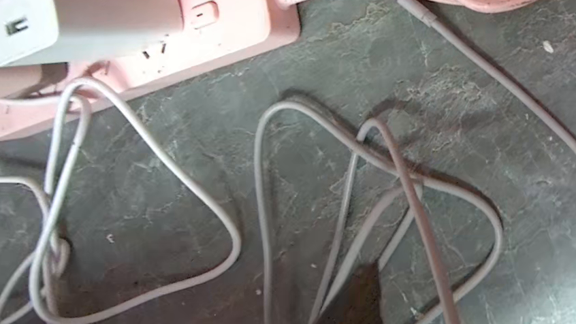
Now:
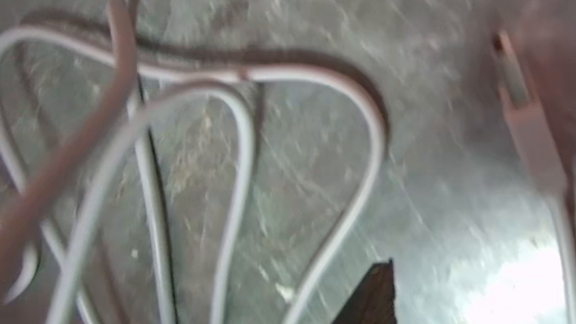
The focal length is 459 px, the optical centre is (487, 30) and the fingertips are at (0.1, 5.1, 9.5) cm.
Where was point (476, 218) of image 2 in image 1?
[554, 292]
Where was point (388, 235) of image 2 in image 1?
[496, 290]
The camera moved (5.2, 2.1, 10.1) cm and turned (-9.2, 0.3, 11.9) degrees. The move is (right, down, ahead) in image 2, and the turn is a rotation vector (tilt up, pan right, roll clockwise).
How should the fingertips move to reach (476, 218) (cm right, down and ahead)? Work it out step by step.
In image 1: (554, 292)
Lens distortion: small
Corrected for the turn = (554, 292) rotated by (9.2, -0.3, -11.9) degrees = (589, 185)
Disparity in x = 589 - 476 = 113 px
Pixels from centre = 589 - 487 = 102 px
Depth = (focal length × move right - pixels from centre × move ahead) / disparity = (459 × 5.2 - 102 × 10.1) / 113 = (2386.8 - 1030.2) / 113 = 1356.6 / 113 = 12.0 cm
Right of the camera ≈ -0.3 cm
Down from the camera ≈ 4.6 cm
Offset = (right, down, depth) - fingertips = (-0.3, 4.6, 12.0) - (0.1, 5.1, 9.5) = (-0.4, -0.5, 2.5) cm
If I closed now, would that point be between the fingertips? no
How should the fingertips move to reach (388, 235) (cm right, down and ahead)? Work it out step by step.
In image 1: (496, 290)
Lens distortion: small
Corrected for the turn = (496, 290) rotated by (9.2, -0.3, -11.9) degrees = (535, 194)
Disparity in x = 535 - 388 = 147 px
Pixels from centre = 535 - 487 = 48 px
Depth = (focal length × move right - pixels from centre × move ahead) / disparity = (459 × 5.2 - 48 × 10.1) / 147 = (2386.8 - 484.8) / 147 = 1902 / 147 = 12.9 cm
Right of the camera ≈ -2.8 cm
Down from the camera ≈ 5.4 cm
Offset = (right, down, depth) - fingertips = (-2.8, 5.4, 12.9) - (0.1, 5.1, 9.5) = (-2.9, 0.3, 3.4) cm
If I closed now, would that point be between the fingertips? no
